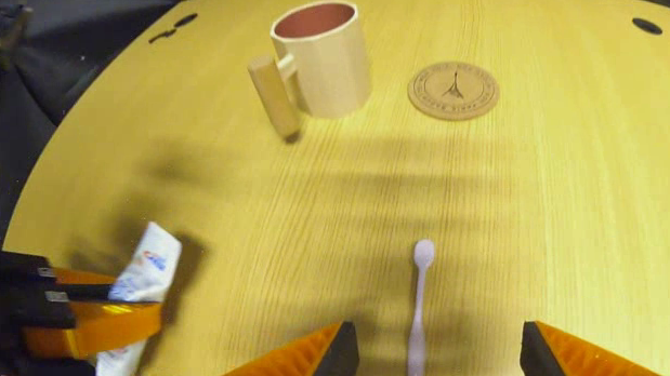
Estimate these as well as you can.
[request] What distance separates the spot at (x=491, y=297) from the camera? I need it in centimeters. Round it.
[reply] 20 centimeters
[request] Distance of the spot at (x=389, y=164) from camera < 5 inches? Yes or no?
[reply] no
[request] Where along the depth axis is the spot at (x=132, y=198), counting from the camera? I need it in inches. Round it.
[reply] 13 inches
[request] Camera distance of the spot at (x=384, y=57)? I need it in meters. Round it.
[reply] 0.36 meters
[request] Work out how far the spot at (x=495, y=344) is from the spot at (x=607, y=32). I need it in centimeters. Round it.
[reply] 46 centimeters
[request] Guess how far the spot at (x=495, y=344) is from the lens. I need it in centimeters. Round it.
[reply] 18 centimeters
